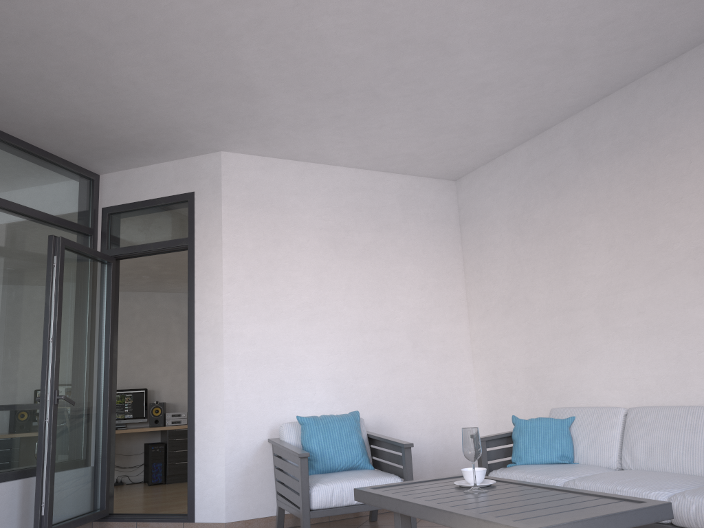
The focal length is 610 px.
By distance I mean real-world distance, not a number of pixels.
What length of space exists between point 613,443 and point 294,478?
2029 millimetres

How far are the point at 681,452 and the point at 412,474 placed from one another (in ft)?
5.30

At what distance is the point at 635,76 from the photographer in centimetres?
406

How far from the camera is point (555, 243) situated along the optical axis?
4.71 meters

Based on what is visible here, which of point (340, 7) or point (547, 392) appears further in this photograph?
point (547, 392)

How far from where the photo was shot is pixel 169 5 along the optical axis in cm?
308

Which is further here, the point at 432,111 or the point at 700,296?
the point at 432,111

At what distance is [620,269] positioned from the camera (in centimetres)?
416

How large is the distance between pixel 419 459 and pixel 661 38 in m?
3.55

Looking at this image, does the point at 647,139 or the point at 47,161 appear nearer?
the point at 647,139

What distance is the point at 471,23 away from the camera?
3.36 m

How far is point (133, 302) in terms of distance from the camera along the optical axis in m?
8.98

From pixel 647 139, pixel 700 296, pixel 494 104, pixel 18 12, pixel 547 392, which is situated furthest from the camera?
pixel 547 392

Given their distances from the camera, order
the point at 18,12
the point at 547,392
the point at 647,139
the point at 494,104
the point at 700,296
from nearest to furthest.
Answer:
the point at 18,12
the point at 700,296
the point at 647,139
the point at 494,104
the point at 547,392

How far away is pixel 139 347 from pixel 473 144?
19.8 feet

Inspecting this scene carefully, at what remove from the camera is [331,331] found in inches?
196

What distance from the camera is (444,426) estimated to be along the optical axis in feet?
17.3

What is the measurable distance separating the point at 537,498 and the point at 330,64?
264 cm

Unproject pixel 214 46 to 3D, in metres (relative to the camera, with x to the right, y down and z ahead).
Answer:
(-0.78, -1.23, 3.45)

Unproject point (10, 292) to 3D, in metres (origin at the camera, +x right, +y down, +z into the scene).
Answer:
(-2.39, 0.20, 4.27)

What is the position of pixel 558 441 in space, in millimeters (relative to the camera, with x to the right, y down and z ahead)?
(1375, 1179, 4059)

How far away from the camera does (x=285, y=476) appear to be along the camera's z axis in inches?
162

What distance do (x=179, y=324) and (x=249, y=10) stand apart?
679cm
